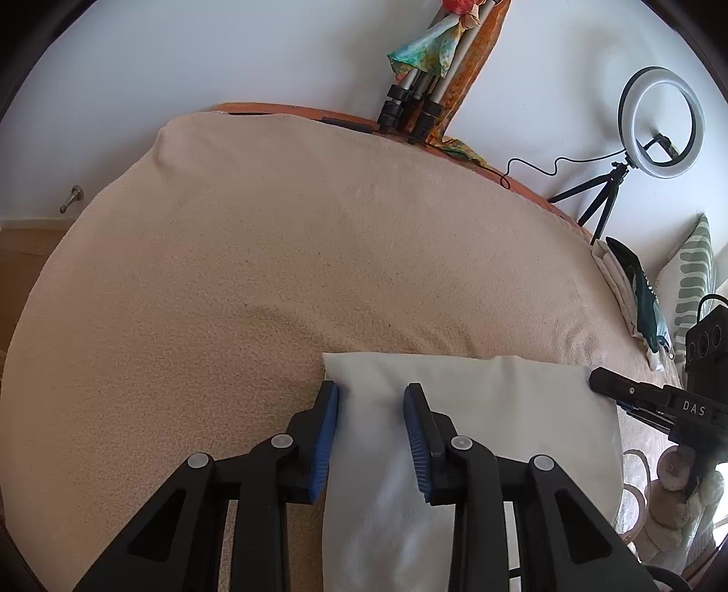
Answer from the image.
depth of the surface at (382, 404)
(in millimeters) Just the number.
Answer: 121
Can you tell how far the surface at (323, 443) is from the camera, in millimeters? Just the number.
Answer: 78
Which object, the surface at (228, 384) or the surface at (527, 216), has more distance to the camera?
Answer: surface at (527, 216)
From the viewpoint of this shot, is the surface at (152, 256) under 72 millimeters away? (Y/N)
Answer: N
